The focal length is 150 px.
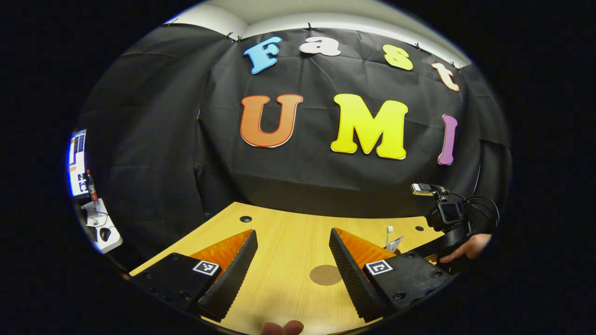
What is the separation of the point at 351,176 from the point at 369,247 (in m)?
0.538

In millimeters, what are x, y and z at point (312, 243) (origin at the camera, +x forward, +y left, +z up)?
(444, -47, -269)

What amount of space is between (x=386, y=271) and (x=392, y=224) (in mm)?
684

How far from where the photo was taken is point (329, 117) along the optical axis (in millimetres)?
574

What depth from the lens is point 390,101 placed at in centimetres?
51.0

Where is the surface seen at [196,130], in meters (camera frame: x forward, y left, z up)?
(0.572, 0.490, 0.234)

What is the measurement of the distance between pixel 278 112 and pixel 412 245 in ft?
2.790

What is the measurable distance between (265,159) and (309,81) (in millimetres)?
456

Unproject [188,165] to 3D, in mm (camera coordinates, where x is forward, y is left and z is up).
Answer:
(572, 521, 37)

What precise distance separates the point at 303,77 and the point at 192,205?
897 millimetres

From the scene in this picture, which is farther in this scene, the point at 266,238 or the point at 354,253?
the point at 266,238

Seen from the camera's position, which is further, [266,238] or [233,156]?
[233,156]

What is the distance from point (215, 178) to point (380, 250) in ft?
2.436

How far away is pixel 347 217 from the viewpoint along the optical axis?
25.08 inches

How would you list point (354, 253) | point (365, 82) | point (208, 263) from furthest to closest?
point (365, 82) → point (354, 253) → point (208, 263)

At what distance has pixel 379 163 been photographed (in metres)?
0.580

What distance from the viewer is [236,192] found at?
67.4 centimetres

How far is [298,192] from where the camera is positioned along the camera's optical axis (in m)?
0.636

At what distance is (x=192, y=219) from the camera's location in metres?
0.609

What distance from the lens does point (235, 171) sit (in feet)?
2.110

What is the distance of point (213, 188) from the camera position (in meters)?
0.668

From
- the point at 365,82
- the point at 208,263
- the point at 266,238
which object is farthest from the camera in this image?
the point at 365,82

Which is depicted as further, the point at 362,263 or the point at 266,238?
the point at 266,238
